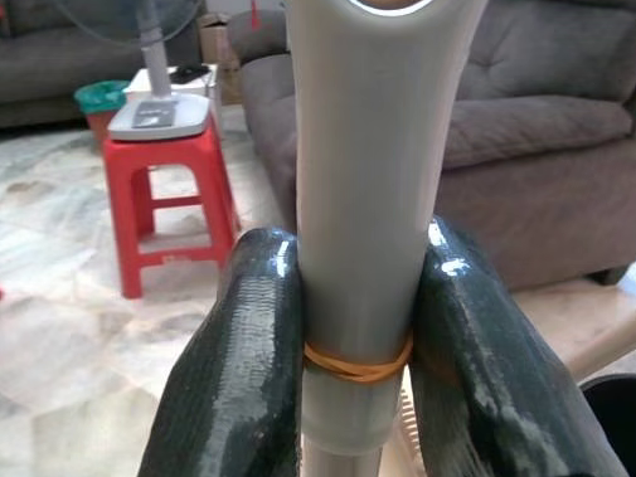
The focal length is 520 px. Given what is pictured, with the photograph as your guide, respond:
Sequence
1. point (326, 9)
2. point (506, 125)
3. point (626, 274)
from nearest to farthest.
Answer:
point (326, 9)
point (506, 125)
point (626, 274)

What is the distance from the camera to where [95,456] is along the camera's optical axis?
3.167 ft

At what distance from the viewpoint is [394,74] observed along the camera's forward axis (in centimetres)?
6.0

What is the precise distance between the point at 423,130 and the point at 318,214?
0.062 ft

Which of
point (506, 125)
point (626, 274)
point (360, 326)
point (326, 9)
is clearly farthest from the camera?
point (626, 274)

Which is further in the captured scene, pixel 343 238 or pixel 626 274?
pixel 626 274

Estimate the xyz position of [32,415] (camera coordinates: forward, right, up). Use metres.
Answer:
(1.045, -0.578, -0.358)

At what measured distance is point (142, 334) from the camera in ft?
4.02

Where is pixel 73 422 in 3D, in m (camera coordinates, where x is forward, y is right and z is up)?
(1.029, -0.486, -0.365)

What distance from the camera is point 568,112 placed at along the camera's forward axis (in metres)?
0.94

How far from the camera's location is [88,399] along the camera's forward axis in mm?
1071

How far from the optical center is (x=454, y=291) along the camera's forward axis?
0.238ft

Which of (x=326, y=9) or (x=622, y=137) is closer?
(x=326, y=9)

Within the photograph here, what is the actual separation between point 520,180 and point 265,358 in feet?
3.17

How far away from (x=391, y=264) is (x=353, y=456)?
0.05 meters

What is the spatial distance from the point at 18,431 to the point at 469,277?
1185 millimetres

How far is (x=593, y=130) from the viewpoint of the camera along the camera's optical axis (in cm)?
94.1

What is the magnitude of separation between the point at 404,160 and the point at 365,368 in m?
0.04

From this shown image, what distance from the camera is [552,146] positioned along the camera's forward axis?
0.92 meters

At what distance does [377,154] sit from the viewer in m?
0.07

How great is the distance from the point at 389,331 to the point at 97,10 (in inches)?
44.17

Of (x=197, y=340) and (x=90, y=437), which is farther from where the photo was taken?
(x=90, y=437)

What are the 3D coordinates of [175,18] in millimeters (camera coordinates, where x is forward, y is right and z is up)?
(1050, -298, 461)
